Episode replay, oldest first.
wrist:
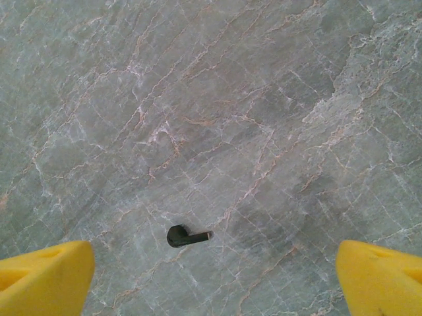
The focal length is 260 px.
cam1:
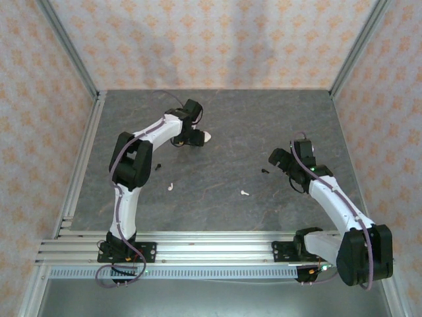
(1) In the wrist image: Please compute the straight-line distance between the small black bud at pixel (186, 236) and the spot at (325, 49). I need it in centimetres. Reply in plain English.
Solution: As the crow flies, the small black bud at pixel (186, 236) to the spot at (325, 49) is 17.1 cm.
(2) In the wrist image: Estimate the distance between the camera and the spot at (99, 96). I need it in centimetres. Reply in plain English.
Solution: The camera depth at the spot at (99, 96) is 25.0 cm.
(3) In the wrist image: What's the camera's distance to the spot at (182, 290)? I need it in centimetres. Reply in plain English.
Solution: The spot at (182, 290) lies at roughly 19.6 cm from the camera.
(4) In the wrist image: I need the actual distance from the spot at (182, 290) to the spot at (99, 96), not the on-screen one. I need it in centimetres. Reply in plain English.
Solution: The distance from the spot at (182, 290) to the spot at (99, 96) is 19.1 cm.
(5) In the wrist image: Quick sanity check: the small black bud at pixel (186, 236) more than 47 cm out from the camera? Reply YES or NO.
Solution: NO
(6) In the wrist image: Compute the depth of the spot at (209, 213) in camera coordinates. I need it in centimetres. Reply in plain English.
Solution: The range from the camera to the spot at (209, 213) is 19.6 cm.
